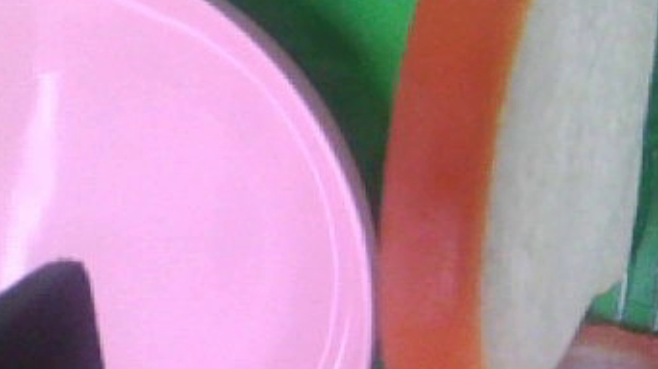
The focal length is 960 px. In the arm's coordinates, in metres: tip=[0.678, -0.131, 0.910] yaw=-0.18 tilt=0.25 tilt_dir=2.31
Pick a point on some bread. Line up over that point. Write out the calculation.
Bread: pixel (537, 145)
Where the gripper would land: (487, 220)
Offset right in the picture ≈ 0.006 m
Offset up in the picture ≈ 0.007 m
Picture right, in the arm's axes = (cos(yaw), sin(yaw)) = (cos(-0.18), sin(-0.18)) = (0.984, -0.179)
Picture up, in the arm's axes = (-sin(yaw), cos(yaw)) = (0.179, 0.984)
Move = offset right × picture right + offset up × picture up = 0.006 × (0.984, -0.179) + 0.007 × (0.179, 0.984) = (0.007, 0.006) m
Goal = tip + move = (0.678, -0.131) + (0.007, 0.006) = (0.685, -0.125) m
Distance to move = √(0.007² + 0.006²) = 0.009 m
Lined up before the move (within 0.02 m)? 0.009 < 0.02, so yes
